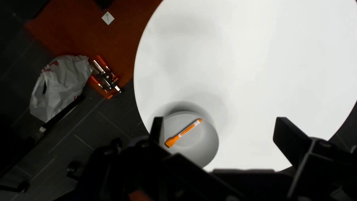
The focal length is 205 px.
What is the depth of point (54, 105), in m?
1.08
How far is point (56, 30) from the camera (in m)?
1.18
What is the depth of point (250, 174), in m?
0.09
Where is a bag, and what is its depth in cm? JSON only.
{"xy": [59, 83], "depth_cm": 100.4}
